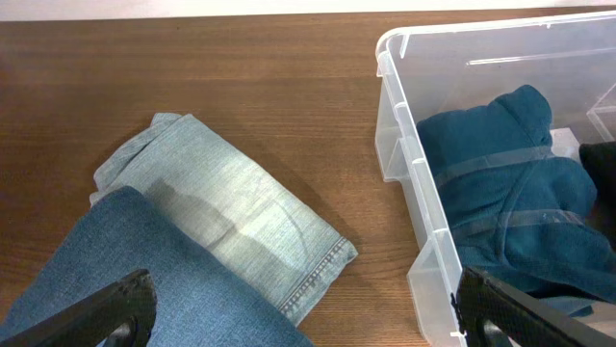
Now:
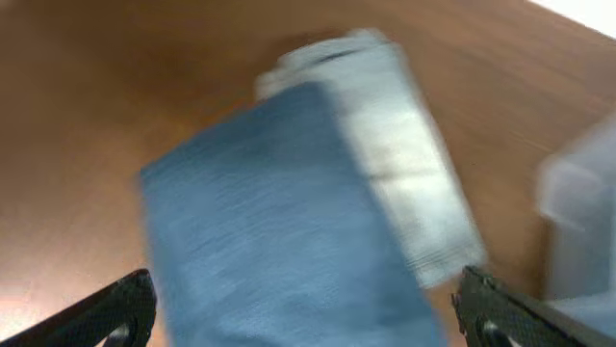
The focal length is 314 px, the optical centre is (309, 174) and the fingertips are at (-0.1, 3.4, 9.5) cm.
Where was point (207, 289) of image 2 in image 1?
out of view
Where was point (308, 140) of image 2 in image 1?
[124, 248]
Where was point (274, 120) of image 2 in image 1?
[86, 247]
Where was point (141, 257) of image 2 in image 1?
out of view
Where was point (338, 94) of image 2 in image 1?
[155, 183]
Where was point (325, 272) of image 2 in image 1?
out of view
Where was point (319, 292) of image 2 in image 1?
out of view
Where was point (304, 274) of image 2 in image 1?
out of view
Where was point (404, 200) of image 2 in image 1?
[253, 244]
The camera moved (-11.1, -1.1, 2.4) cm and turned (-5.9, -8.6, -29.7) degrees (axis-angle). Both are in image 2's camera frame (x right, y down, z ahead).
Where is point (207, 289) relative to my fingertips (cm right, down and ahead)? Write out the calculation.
Same point in image 1: out of view, so can't triangulate
Depth ≈ 22.3 cm
Right of the camera = (x - centre x) * depth / focal length = (207 - 309) * 22.3 / 314 = -7.2 cm
Down from the camera = (y - centre y) * depth / focal length = (289 - 174) * 22.3 / 314 = 8.2 cm
Offset = (right, down, depth) - fingertips = (-7.2, 8.2, 22.3) - (-0.1, 3.4, 9.5) = (-7.1, 4.8, 12.8) cm
If I closed now, would that point be between the fingertips? no
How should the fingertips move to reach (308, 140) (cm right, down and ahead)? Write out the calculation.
Same point in image 1: (124, 248)
Lens distortion: small
Without the rotation = (124, 248) rotated by (5.9, 8.6, 29.7) degrees = (178, 130)
Disparity in x = 178 - 308 = -130 px
Pixels from centre = 178 - 309 = -131 px
Depth = (focal length * move right - pixels from centre * move ahead) / disparity = (314 * (-11.1) - (-131) * 2.4) / (-130) = (-3485.4 - (-314.4)) / (-130) = -3171 / (-130) = 24.4 cm
Right of the camera = (x - centre x) * depth / focal length = (308 - 309) * 24.4 / 314 = -0.1 cm
Down from the camera = (y - centre y) * depth / focal length = (140 - 174) * 24.4 / 314 = -2.6 cm
Offset = (right, down, depth) - fingertips = (-0.1, -2.6, 24.4) - (-0.1, 3.4, 9.5) = (0.0, -6.0, 14.9) cm
If I closed now, would that point be between the fingertips? no
